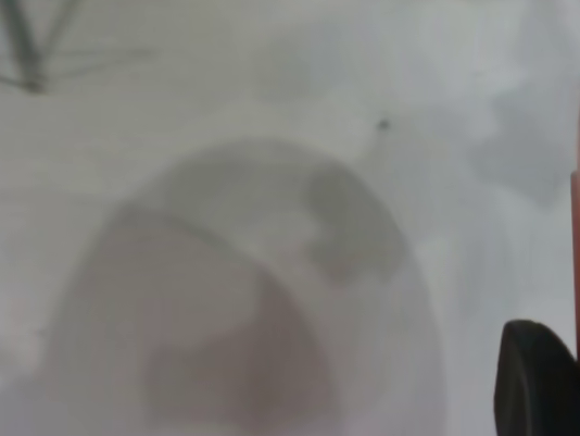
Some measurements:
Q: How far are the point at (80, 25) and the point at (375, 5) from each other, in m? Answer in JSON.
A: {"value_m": 0.122}
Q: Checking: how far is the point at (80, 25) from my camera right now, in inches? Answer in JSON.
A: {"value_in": 9.3}
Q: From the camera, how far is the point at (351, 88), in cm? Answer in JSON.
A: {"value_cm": 27.7}
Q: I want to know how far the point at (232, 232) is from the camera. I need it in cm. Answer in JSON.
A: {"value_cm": 25.1}
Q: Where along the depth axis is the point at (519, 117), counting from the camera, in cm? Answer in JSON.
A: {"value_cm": 31.2}
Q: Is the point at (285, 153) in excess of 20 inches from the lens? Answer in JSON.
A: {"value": false}
